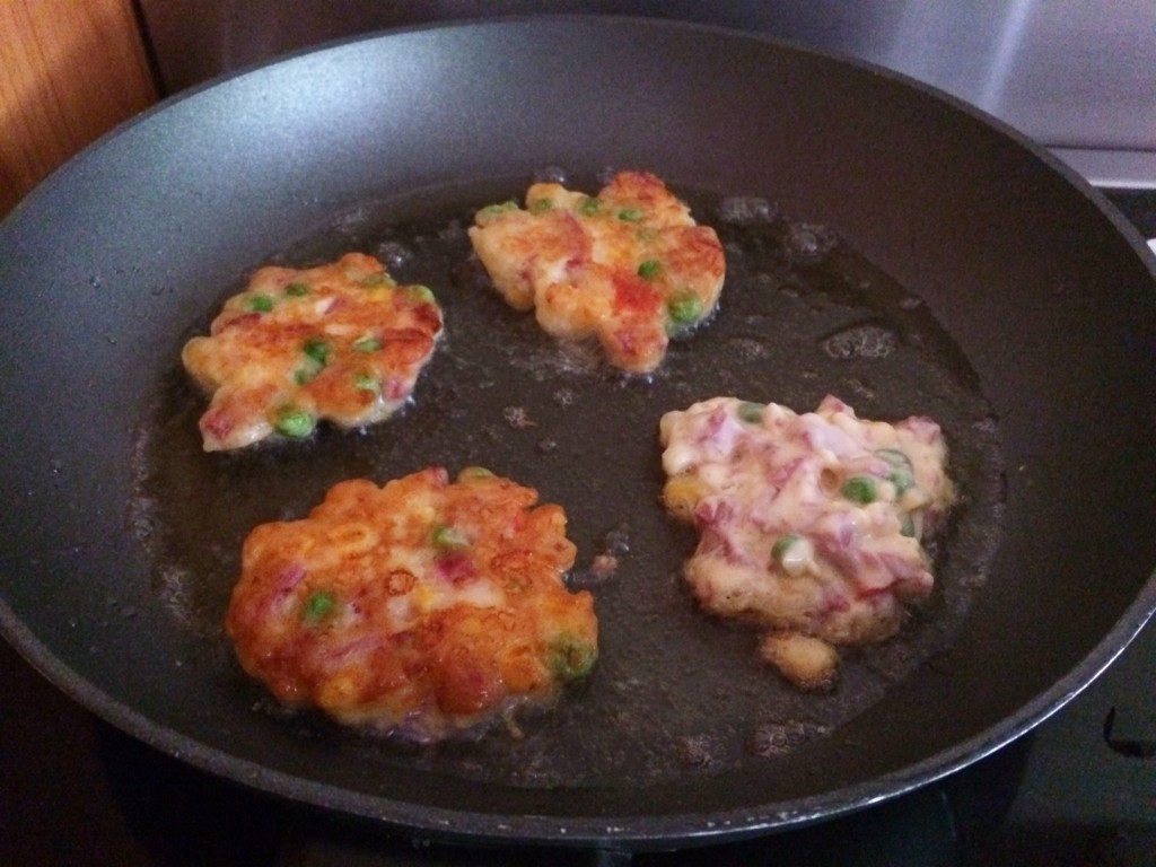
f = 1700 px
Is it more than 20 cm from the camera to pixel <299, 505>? yes
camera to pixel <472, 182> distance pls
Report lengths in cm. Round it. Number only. 49
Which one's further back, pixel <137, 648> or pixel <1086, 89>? pixel <1086, 89>
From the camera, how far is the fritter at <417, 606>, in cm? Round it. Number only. 38
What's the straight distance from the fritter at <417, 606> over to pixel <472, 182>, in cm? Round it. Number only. 16
